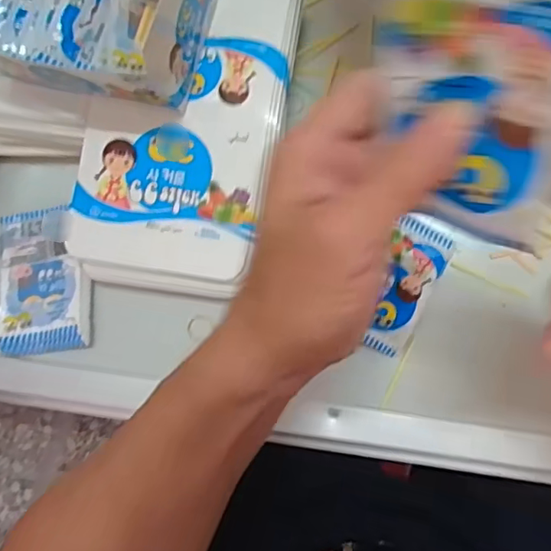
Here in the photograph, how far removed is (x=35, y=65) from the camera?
344 mm

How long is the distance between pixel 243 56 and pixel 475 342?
0.965 feet

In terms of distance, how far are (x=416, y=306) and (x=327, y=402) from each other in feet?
0.328

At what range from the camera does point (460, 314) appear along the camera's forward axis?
0.419m

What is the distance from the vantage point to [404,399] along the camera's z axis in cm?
41.7

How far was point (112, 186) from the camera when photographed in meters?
0.398

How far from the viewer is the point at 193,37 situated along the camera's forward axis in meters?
0.361

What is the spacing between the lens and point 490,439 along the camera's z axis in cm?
41.3

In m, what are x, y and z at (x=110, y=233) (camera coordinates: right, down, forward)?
(-0.126, -0.037, 0.419)

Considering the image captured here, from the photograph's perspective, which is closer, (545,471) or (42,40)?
(42,40)

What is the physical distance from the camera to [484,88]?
15.9 centimetres

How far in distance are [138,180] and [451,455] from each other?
1.054 ft

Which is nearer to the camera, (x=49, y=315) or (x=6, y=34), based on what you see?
(x=6, y=34)

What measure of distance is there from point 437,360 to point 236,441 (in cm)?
22.9

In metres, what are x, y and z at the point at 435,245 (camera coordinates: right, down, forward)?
(0.130, -0.026, 0.403)

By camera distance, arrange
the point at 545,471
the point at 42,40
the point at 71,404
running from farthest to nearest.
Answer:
the point at 71,404 → the point at 545,471 → the point at 42,40

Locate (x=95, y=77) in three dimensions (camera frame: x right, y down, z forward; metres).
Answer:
(-0.120, -0.135, 0.346)

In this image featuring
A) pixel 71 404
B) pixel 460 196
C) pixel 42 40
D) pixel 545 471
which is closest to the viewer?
pixel 460 196

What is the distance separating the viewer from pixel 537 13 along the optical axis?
134 mm

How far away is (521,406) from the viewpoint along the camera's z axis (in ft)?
1.344

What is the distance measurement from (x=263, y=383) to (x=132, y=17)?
0.891 feet

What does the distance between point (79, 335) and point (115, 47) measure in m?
0.217

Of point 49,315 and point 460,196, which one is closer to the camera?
point 460,196
